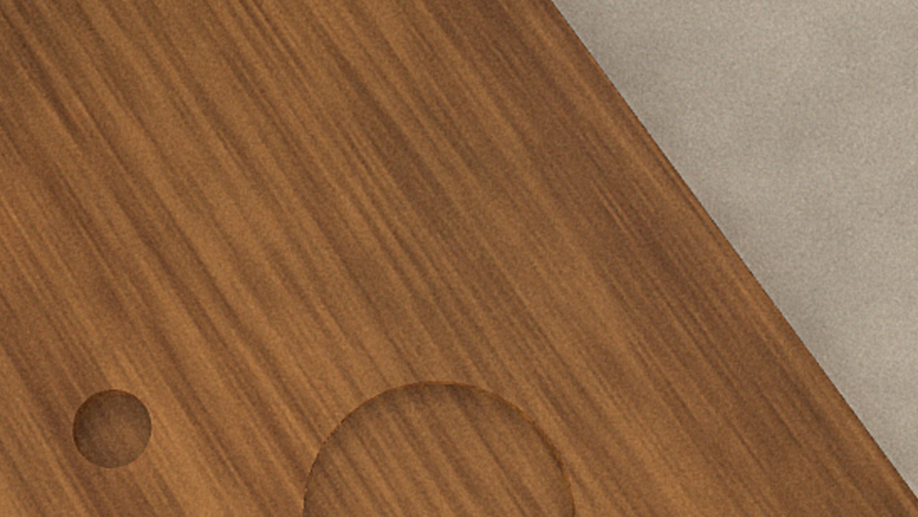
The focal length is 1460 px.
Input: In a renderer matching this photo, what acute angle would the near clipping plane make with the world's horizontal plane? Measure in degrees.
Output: 16
